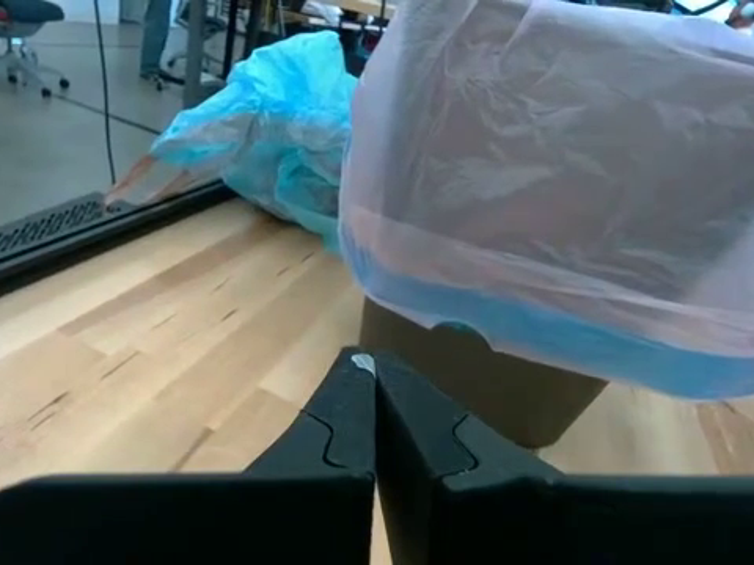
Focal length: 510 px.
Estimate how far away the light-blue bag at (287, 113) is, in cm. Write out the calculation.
Actual size ≈ 17.4 cm
Opposite edges: (244, 197), (330, 31)
Apparent size = √((330 - 244)² + (197 - 31)²) = 187 px
Depth = focal length × actual size / apparent size = 510 × 17.4 / 187 = 47.5 cm
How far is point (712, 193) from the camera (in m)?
0.20
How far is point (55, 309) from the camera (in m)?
0.34
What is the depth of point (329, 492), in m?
0.03
